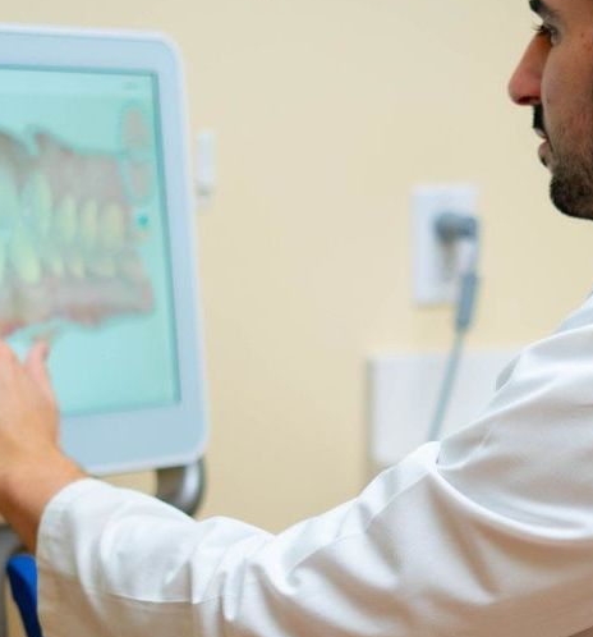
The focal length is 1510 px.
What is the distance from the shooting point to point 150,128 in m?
1.30

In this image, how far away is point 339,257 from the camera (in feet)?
5.72

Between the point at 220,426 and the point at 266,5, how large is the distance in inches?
18.6

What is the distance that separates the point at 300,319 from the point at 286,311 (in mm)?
20

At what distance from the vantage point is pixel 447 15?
1.77 m

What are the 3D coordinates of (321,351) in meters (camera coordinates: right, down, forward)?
(0.03, 0.04, 1.75)

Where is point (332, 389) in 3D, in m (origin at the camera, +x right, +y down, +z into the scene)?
(0.04, 0.08, 1.76)

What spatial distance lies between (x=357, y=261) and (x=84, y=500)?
730 millimetres

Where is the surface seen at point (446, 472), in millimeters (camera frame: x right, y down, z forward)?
(98, 100, 983)

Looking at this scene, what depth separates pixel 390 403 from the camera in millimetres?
1777

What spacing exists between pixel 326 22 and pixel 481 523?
89 centimetres

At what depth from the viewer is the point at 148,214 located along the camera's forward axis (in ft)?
4.27

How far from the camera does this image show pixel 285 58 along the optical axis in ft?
5.53

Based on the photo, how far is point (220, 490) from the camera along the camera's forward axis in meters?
1.72

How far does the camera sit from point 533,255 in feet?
6.10

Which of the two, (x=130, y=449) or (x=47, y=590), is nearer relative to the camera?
(x=47, y=590)

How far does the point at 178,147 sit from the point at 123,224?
84mm

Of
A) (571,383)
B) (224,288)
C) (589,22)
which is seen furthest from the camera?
(224,288)

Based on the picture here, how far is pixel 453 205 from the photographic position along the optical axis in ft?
5.89

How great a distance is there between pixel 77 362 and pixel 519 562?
466mm

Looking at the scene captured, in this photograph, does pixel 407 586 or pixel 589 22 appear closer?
pixel 407 586

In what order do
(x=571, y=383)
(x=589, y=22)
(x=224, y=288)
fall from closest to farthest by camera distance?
(x=571, y=383) < (x=589, y=22) < (x=224, y=288)

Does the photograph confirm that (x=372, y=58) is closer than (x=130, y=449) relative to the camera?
No
